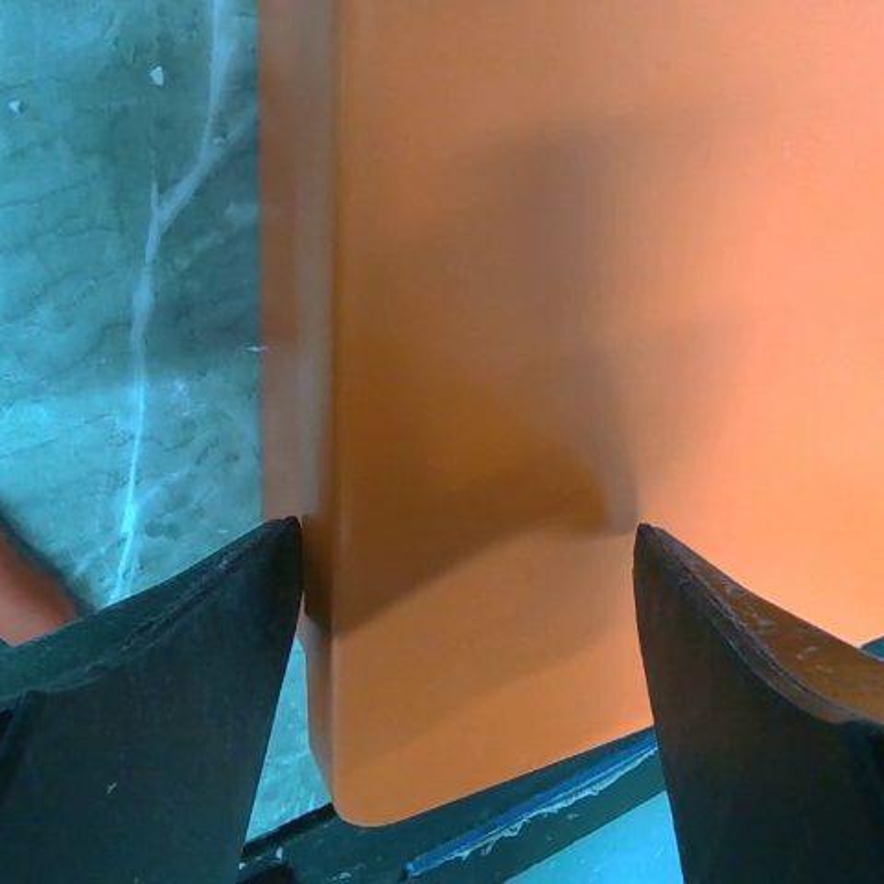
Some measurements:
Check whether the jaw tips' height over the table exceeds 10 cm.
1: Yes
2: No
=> 2
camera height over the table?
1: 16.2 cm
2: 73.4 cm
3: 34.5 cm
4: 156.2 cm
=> 1
